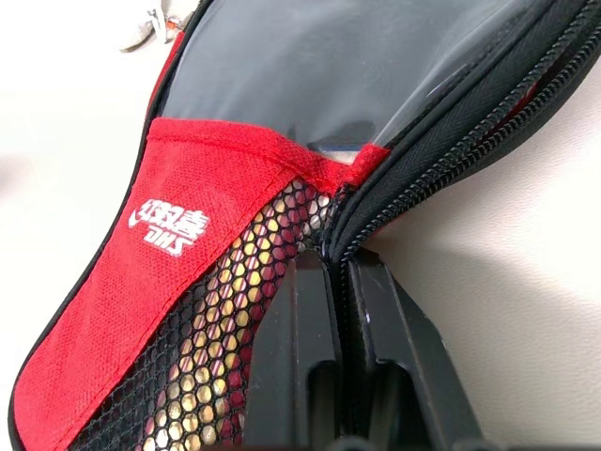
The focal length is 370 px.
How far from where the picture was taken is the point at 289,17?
137mm

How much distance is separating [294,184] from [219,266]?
3.1cm

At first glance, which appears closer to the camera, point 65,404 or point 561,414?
point 561,414

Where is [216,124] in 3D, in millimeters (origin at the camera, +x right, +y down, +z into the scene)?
(-28, -34, 126)

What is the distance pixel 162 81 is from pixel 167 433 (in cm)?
13.4

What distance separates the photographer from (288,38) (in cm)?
13.3

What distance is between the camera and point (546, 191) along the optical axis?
0.092 metres

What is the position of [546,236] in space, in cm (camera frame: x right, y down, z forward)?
(6.0, 0.3, 8.8)

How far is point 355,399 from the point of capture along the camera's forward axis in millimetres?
65

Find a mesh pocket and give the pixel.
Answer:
(226, 320)

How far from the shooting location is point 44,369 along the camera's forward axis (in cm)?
12.3

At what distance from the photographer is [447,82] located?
0.081 meters

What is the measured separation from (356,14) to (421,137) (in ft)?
0.233

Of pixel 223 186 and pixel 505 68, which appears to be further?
pixel 223 186

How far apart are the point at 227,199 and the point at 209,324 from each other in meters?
0.036

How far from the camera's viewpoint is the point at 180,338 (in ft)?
0.315

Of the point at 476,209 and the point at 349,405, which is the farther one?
the point at 476,209

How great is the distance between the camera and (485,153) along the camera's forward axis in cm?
7.8
